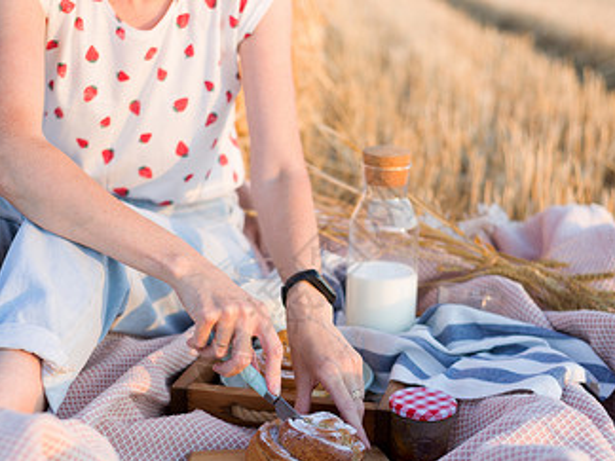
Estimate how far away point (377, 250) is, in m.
1.695
